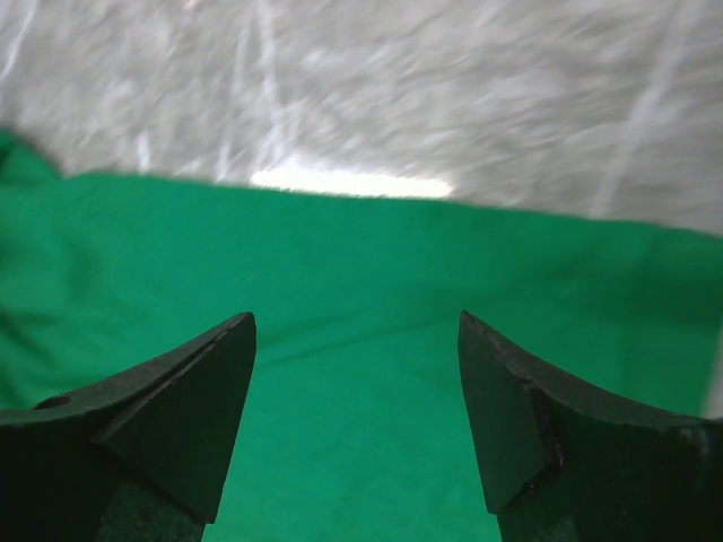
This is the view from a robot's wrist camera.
The green cloth seen at column 121, row 265 is how far from the camera?
1. 92.9 cm
2. 29.3 cm
3. 52.2 cm
2. 29.3 cm
Am I to the right of the green cloth seen at column 121, row 265, meaning I should slide left?
1. No
2. Yes
2. Yes
